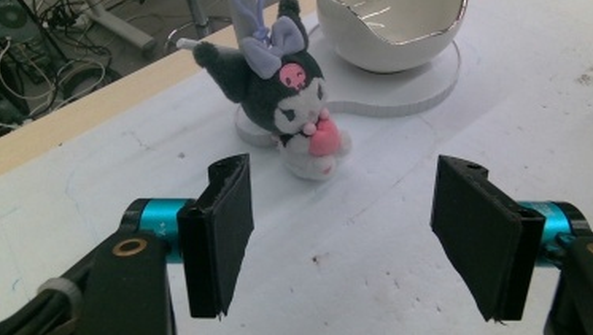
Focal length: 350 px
Prompt: How far is point (350, 26) from me, looking through this camera? Measure in mm. A rough figure will do.
Response: 290 millimeters

Prompt: Pick the farther one: point (196, 8) or point (16, 219).
Response: point (196, 8)

Prompt: Tell me if point (153, 19) is beyond 800 millimeters from the camera.
Response: yes

Prompt: Between point (350, 26) and point (153, 19), how far is it? Measure in mm. A rough figure will do.
Response: 1605 millimeters

Prompt: Is point (258, 283) out past 500 millimeters from the camera?
Response: no

